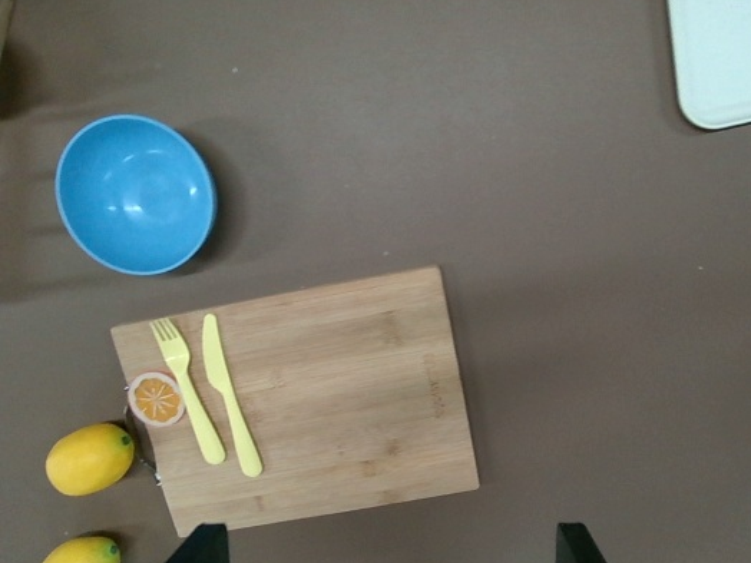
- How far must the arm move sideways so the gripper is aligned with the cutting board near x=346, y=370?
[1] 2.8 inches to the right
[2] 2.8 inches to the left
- 2
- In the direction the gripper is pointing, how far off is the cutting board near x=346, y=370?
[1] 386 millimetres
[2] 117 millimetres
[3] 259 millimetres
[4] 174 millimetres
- 1
